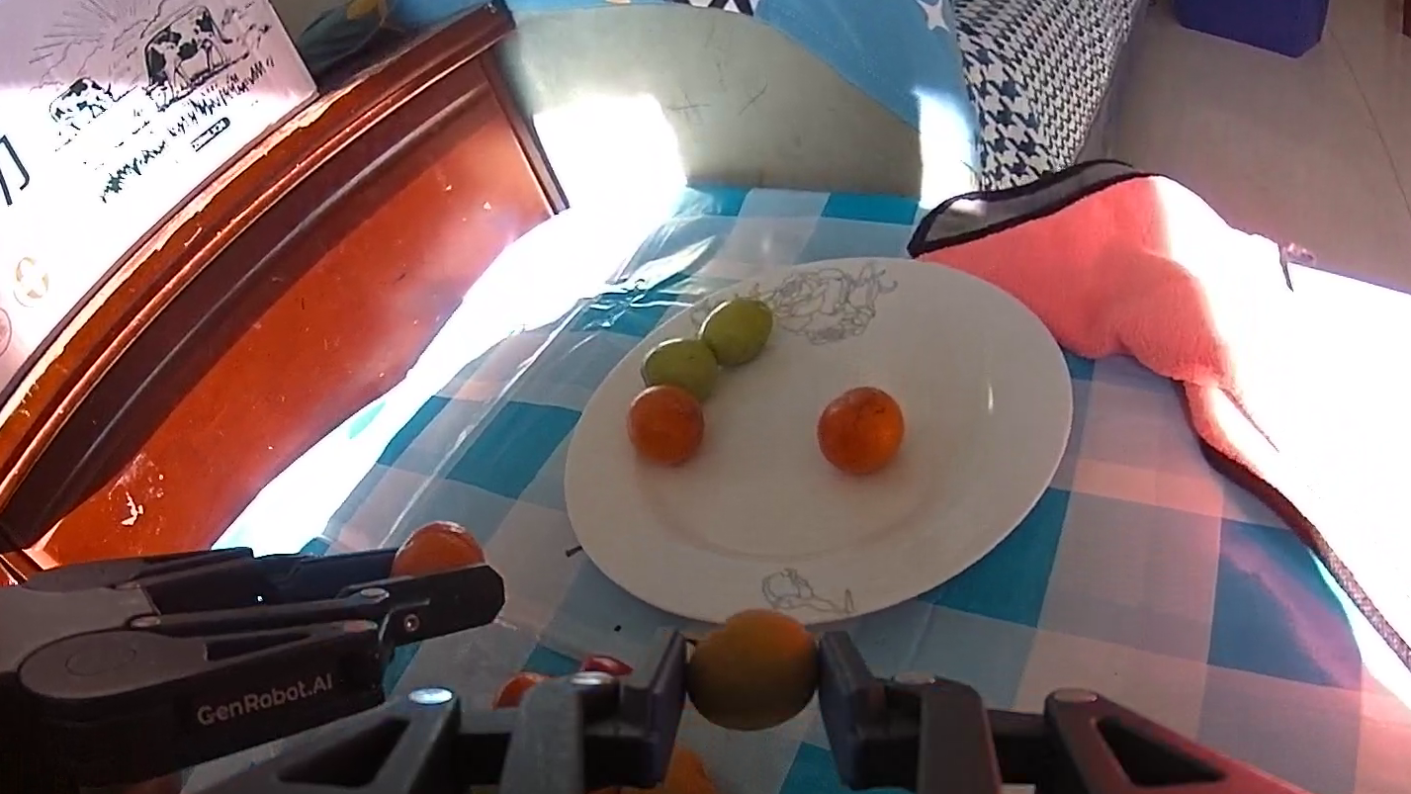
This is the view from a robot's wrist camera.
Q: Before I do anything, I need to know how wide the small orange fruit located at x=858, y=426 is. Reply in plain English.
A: Maybe 32 millimeters.
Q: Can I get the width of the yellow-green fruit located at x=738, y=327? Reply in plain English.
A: About 33 millimeters across.
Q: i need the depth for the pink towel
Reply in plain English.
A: Estimated at 197 millimeters.
